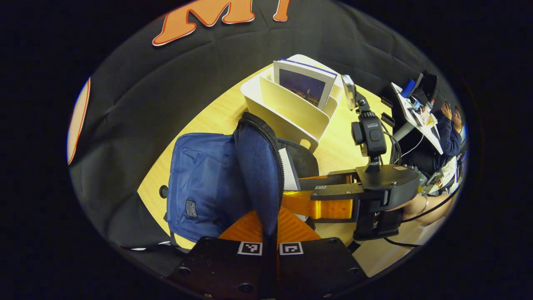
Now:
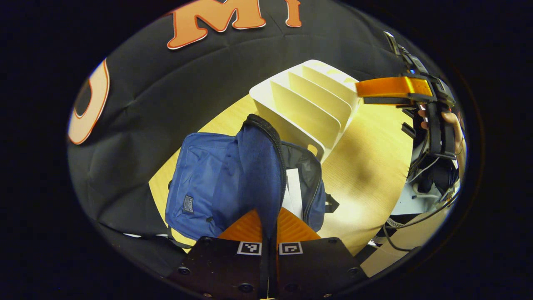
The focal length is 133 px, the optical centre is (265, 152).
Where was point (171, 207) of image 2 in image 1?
[173, 214]
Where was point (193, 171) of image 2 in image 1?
[191, 174]
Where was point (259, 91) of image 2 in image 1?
[248, 87]
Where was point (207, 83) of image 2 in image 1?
[190, 80]
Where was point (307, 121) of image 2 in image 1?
[296, 116]
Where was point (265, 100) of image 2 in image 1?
[255, 96]
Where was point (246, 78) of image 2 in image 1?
[229, 73]
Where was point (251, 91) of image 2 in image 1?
[241, 88]
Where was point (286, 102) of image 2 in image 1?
[274, 97]
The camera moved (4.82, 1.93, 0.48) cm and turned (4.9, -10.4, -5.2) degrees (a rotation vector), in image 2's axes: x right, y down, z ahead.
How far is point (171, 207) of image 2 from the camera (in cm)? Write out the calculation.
In image 1: (173, 214)
Lens distortion: too large to triangulate
Estimated depth ≈ 27.4 cm
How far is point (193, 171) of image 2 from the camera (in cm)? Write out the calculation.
In image 1: (191, 174)
Lens distortion: too large to triangulate
Estimated depth ≈ 33.0 cm
